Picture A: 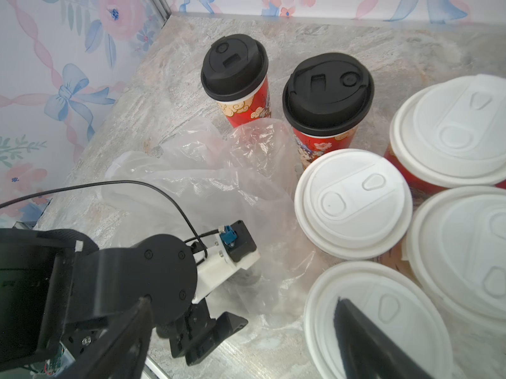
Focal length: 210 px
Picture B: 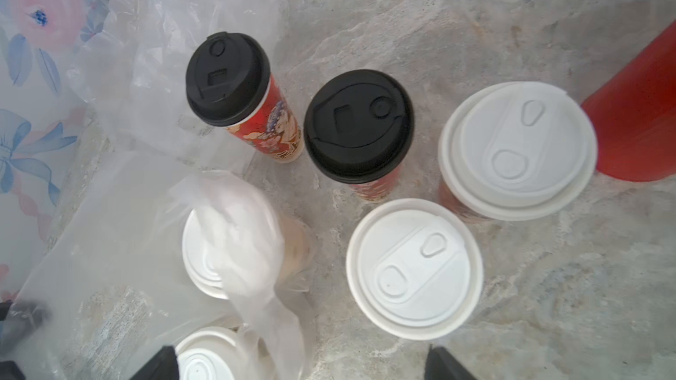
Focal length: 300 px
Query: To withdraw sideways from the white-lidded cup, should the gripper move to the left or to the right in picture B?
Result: left
